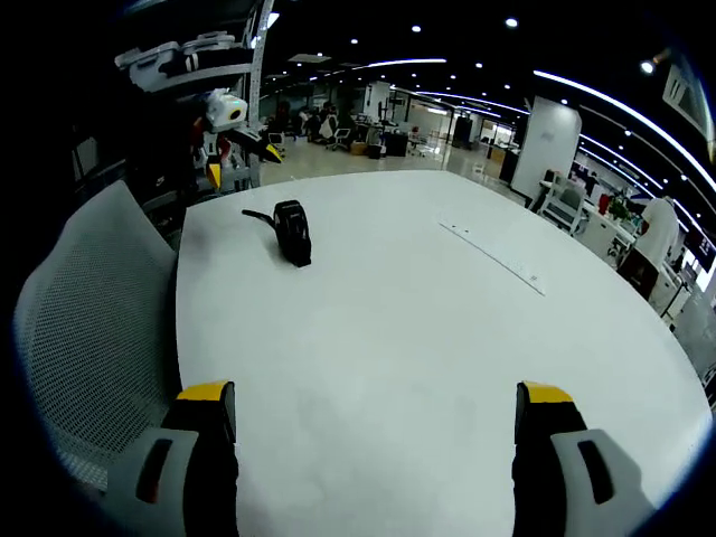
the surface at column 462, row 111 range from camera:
498 centimeters.
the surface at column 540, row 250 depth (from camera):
56 centimeters.
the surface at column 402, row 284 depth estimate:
37 centimeters.
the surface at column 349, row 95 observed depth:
521 centimeters.
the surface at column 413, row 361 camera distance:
26 centimeters.
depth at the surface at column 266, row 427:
18 centimeters.
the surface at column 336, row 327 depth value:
29 centimeters.
